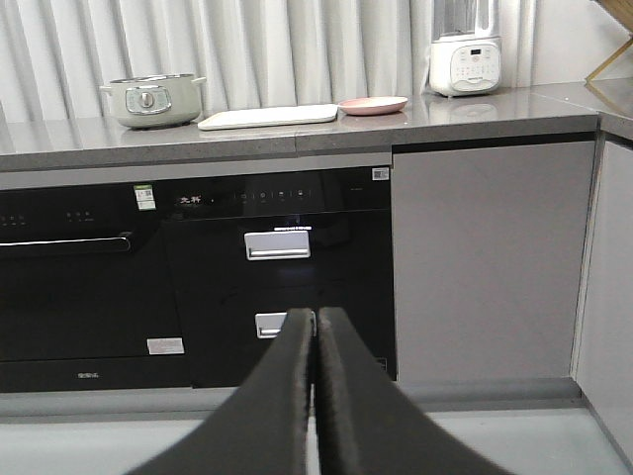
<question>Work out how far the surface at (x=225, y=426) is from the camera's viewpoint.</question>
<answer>approx. 7 centimeters</answer>
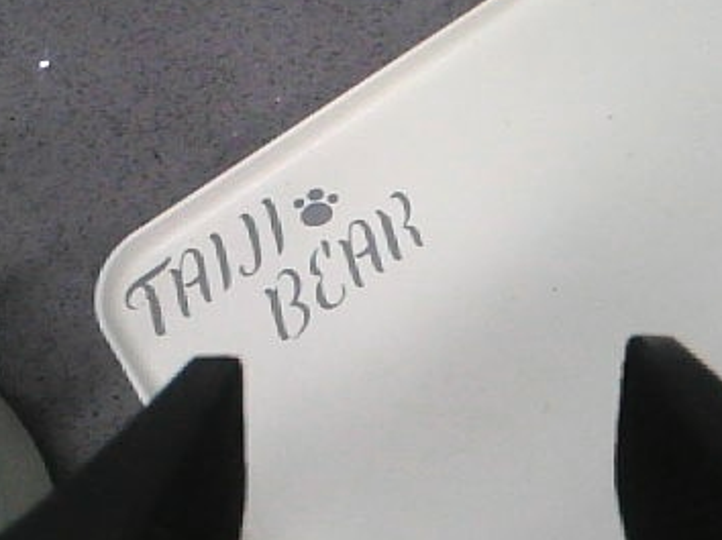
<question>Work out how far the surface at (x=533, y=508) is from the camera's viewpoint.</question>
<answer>approx. 41 centimeters</answer>
